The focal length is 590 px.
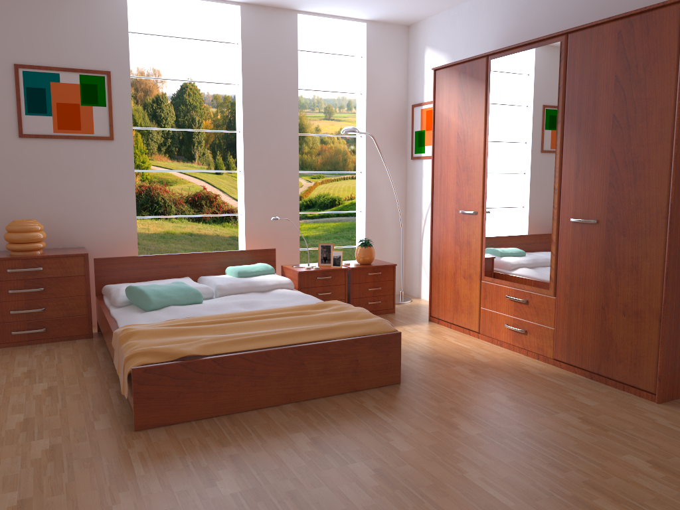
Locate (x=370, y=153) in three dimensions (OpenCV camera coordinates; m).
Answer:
(0.29, -0.97, 5.58)

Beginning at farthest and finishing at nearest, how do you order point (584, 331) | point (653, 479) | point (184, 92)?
point (184, 92) → point (584, 331) → point (653, 479)

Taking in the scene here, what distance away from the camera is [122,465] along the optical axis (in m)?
2.35

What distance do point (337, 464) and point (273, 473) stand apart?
0.26 m

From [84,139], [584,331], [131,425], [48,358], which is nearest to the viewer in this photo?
[131,425]

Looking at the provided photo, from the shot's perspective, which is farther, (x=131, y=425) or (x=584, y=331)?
(x=584, y=331)

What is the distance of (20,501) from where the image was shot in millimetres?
2094

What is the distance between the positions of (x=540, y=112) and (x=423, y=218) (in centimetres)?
210

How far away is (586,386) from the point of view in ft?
10.7

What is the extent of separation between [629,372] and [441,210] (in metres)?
1.86

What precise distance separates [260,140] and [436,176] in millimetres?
1565

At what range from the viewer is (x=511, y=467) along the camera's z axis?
2.34 metres

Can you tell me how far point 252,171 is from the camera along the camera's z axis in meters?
5.08

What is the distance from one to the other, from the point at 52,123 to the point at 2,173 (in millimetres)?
506

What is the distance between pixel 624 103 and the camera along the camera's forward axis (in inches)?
121

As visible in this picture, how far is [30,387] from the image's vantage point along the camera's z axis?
10.6 feet

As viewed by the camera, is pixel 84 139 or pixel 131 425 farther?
pixel 84 139

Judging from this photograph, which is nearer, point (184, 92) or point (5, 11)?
point (5, 11)

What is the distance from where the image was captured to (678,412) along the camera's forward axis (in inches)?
114

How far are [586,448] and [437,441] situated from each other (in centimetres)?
62

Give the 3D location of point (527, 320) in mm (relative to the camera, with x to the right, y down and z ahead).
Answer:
(1213, 423, 3809)

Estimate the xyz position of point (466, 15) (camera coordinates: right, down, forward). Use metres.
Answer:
(1.04, -1.98, 4.86)

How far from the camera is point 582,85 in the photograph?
3.31 m
